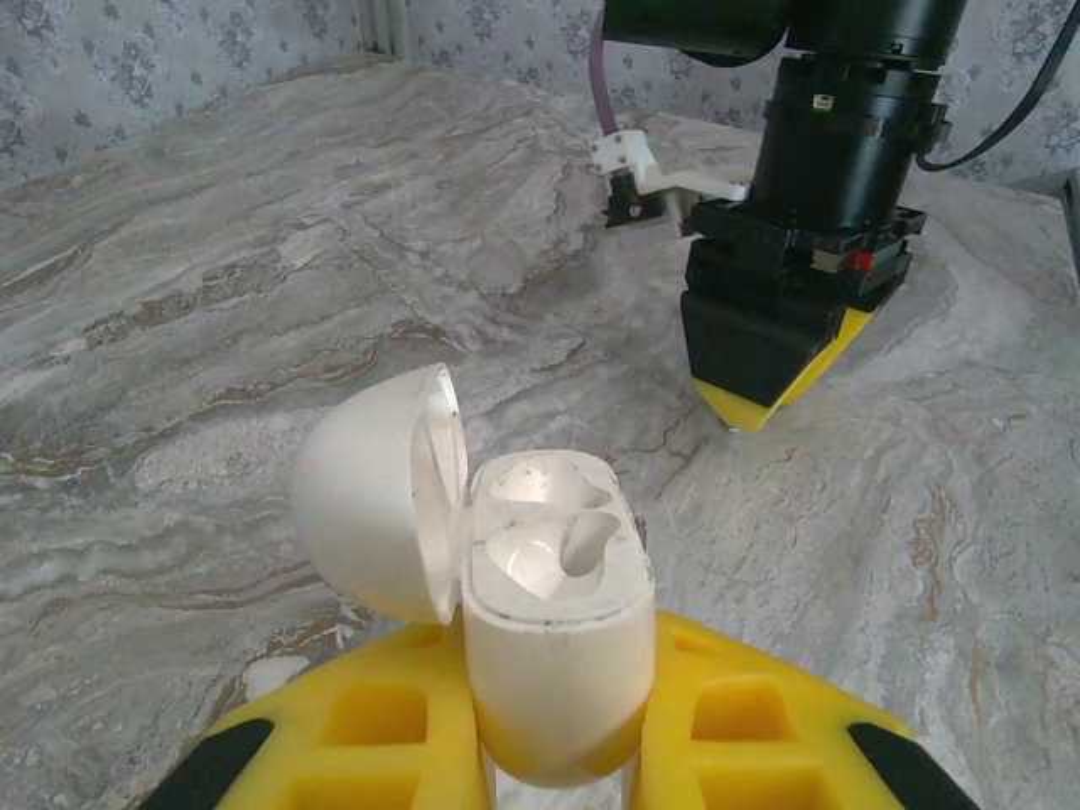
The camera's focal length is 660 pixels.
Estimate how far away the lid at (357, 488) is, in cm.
7.3
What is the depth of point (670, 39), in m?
0.233
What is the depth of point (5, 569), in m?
0.254
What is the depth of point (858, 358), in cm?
37.0
